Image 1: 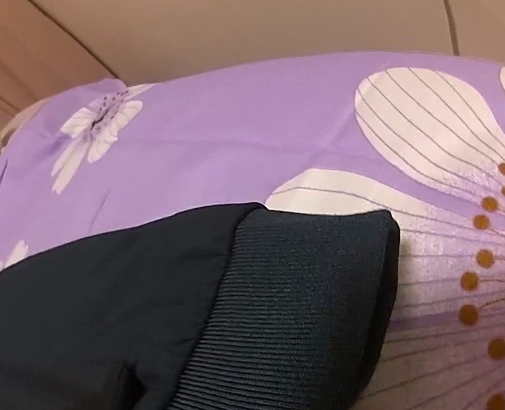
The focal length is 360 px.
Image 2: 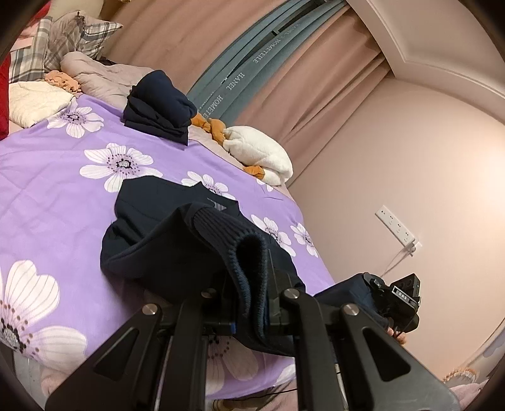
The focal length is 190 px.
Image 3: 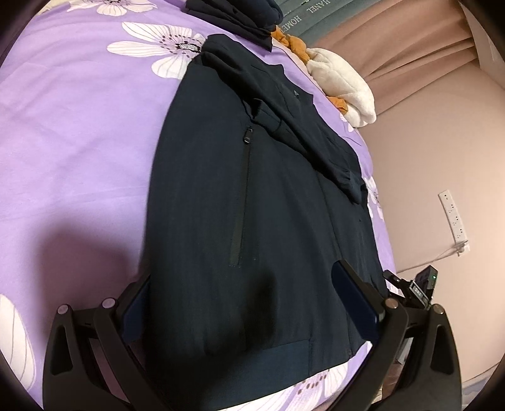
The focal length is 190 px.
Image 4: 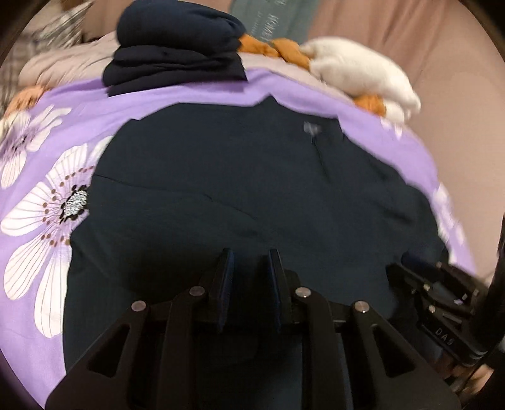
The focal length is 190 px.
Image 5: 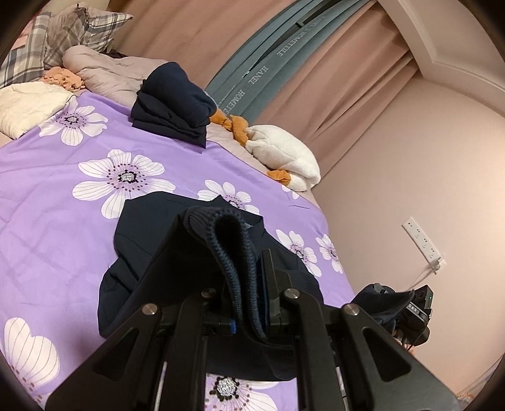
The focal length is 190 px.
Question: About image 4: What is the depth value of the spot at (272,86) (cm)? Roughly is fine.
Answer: approx. 36 cm

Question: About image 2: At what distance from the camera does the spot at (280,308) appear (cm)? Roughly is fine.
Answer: approx. 7 cm

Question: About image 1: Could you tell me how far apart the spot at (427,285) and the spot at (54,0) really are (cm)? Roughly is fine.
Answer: approx. 141 cm

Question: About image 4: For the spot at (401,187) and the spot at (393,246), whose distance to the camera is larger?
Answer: the spot at (401,187)

